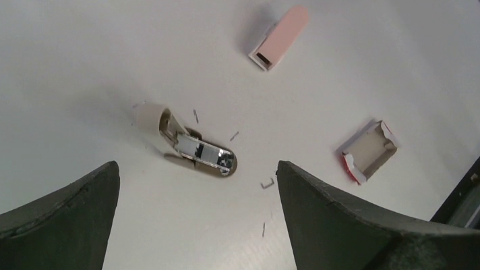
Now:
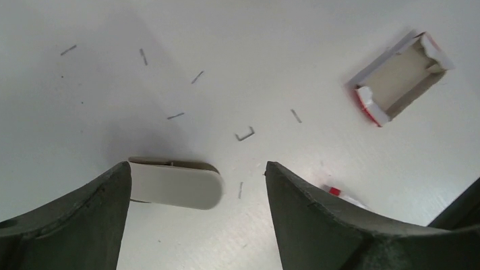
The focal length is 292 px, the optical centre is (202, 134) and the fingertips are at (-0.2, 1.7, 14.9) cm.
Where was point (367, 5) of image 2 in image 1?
[345, 97]
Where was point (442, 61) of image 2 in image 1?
[394, 141]
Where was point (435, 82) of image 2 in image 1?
[391, 155]
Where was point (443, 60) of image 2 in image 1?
[394, 140]
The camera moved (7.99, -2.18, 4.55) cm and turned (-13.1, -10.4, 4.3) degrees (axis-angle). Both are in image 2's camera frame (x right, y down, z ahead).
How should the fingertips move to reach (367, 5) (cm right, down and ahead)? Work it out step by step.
In image 1: (345, 97)
Lens distortion: small
Corrected for the turn = (345, 97) rotated by (13.1, 10.4, -4.3) degrees = (424, 1)
Shift in x = 424 - 367 = 57 px
Pixels from centre = 424 - 202 = 222 px
Depth = (focal length · move right - pixels from centre · move ahead) / shift = (292 · 7.99 - 222 · 4.55) / 57 = (2333.08 - 1010.1) / 57 = 1322.98 / 57 = 23.2 cm
Right of the camera ≈ 13.2 cm
Down from the camera ≈ -10.4 cm
Offset = (right, down, depth) - fingertips = (13.2, -10.4, 23.2) - (-0.2, 1.7, 14.9) = (13.4, -12.1, 8.3) cm
Between the fingers? no
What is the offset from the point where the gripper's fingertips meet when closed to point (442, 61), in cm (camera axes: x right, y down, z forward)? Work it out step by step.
In image 1: (394, 141)
Lens distortion: small
Corrected for the turn = (394, 141) rotated by (13.1, 10.4, -4.3) degrees = (486, 49)
Shift in x = 486 - 442 = 44 px
Pixels from centre = 486 - 202 = 284 px
Depth = (focal length · move right - pixels from centre · move ahead) / shift = (292 · 7.99 - 284 · 4.55) / 44 = (2333.08 - 1292.2) / 44 = 1040.88 / 44 = 23.7 cm
Right of the camera ≈ 19.8 cm
Down from the camera ≈ -6.0 cm
Offset = (right, down, depth) - fingertips = (19.8, -6.0, 23.7) - (-0.2, 1.7, 14.9) = (20.0, -7.7, 8.8) cm
Between the fingers? no
